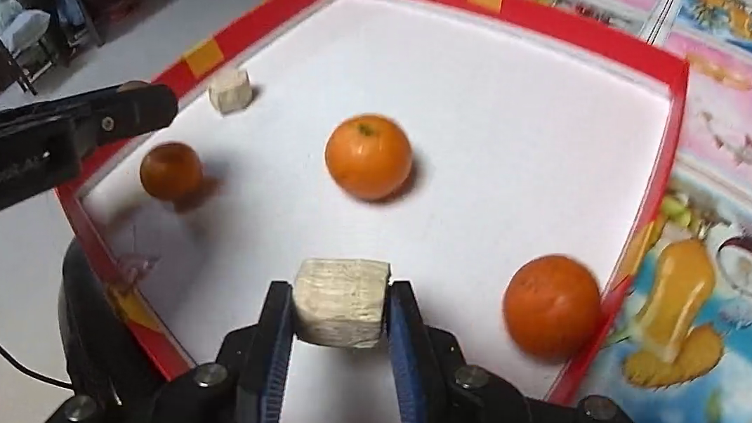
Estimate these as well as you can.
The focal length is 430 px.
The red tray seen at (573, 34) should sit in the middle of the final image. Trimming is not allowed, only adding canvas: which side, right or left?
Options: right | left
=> right
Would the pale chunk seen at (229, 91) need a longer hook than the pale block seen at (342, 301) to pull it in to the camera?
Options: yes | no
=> yes
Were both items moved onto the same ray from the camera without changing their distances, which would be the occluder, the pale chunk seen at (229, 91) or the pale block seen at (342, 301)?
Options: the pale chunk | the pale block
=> the pale block
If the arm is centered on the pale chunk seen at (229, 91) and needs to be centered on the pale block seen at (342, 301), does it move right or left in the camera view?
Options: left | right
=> right
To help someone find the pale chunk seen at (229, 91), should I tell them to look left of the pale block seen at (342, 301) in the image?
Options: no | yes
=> yes
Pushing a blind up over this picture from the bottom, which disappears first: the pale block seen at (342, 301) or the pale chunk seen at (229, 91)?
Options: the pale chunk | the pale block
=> the pale block
